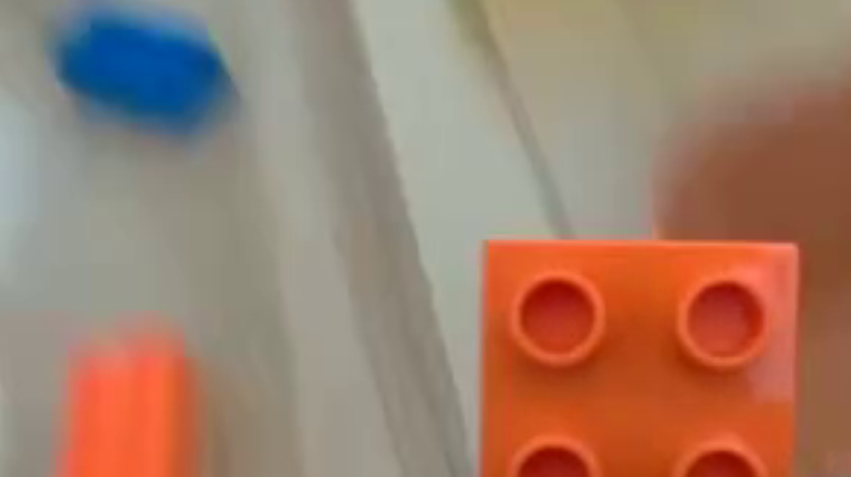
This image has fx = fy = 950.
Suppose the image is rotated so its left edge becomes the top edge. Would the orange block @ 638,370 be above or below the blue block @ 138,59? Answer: below
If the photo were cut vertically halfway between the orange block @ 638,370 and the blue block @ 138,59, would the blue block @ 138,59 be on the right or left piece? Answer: left
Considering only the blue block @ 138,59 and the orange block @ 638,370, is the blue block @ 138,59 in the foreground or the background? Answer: the background
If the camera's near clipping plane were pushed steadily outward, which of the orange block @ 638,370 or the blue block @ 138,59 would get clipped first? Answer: the orange block
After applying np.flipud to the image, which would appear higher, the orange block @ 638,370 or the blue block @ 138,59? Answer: the orange block
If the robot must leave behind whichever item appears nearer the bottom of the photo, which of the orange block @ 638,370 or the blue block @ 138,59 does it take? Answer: the blue block
